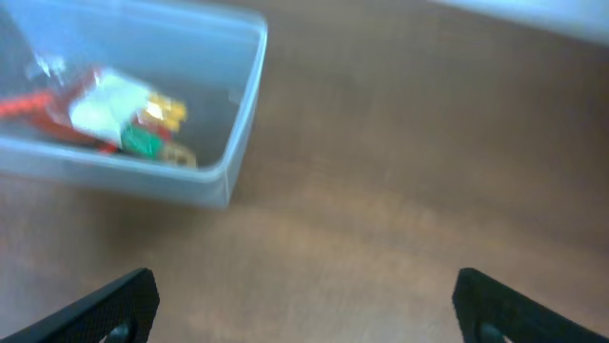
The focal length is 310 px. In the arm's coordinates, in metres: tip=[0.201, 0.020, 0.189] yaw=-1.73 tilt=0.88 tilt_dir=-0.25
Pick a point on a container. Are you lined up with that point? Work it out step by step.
Container: at (188, 46)
Where the gripper would land if it went straight down: (279, 306)
Offset right in the picture ≈ -0.117 m
Offset up in the picture ≈ 0.276 m
Picture right, in the arm's axes = (cos(yaw), sin(yaw)) = (cos(-1.73), sin(-1.73)) = (-0.159, -0.987)
Picture up, in the arm's axes = (-sin(yaw), cos(yaw)) = (0.987, -0.159)
Move = offset right × picture right + offset up × picture up = -0.117 × (-0.159, -0.987) + 0.276 × (0.987, -0.159) = (0.291, 0.072) m
New position = tip + move = (0.201, 0.020) + (0.291, 0.072) = (0.492, 0.092) m
Distance to move = √(0.291² + 0.072²) = 0.300 m
Lined up (within 0.02 m)? 0.300 ≥ 0.02, so no
